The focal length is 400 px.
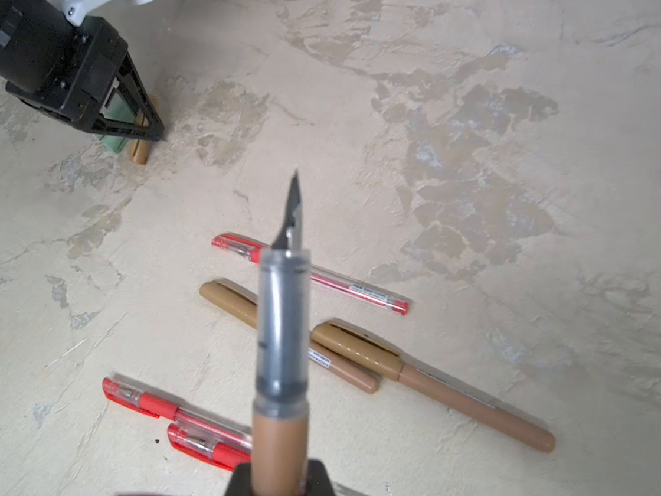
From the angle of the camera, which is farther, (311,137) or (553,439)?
(311,137)

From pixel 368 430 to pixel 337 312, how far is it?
0.231ft

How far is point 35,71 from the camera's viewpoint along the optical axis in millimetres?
242

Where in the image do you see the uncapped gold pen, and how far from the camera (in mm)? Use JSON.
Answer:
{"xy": [278, 343], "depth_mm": 73}

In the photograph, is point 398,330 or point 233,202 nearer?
point 398,330

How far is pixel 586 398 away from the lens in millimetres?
230

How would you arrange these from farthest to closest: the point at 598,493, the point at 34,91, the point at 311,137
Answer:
1. the point at 311,137
2. the point at 34,91
3. the point at 598,493

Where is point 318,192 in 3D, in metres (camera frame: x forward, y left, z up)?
(0.307, 0.011, 0.039)

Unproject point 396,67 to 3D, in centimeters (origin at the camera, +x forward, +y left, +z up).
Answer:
(34.1, -5.1, 13.7)

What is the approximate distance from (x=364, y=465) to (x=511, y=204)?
180 mm

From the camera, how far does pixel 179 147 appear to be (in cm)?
35.2

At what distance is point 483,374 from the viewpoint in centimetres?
24.1

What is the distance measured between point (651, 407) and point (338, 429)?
160 mm

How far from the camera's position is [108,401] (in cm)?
27.0

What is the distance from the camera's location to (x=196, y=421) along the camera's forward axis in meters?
0.25

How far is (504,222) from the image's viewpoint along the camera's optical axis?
27.5cm

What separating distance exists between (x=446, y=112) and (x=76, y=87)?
26.2cm

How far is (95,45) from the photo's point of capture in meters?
0.25
